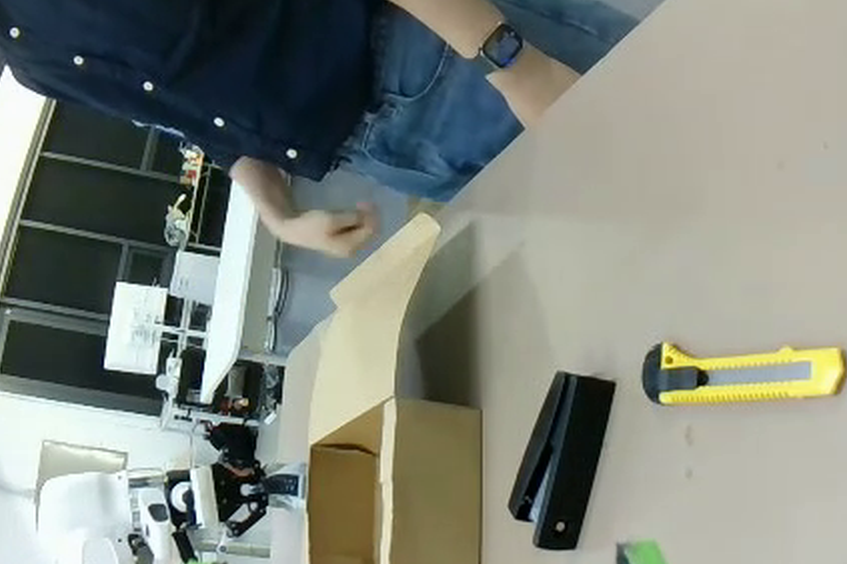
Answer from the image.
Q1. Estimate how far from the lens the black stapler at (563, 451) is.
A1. 0.466m

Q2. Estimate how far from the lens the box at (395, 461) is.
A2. 0.590m

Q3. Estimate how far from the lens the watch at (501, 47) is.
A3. 0.687m

